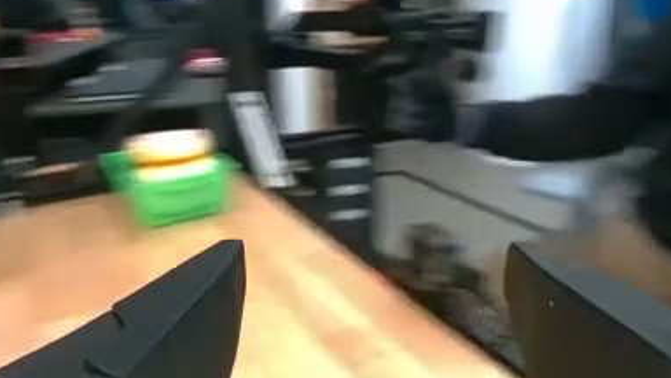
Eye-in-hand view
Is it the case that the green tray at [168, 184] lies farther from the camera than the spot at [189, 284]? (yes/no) yes
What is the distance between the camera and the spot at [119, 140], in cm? 75 centimeters
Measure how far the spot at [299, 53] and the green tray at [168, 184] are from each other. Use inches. 18 inches
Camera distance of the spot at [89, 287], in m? 0.51 meters
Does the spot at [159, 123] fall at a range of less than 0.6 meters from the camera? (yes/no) no
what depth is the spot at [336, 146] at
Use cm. 90 centimeters
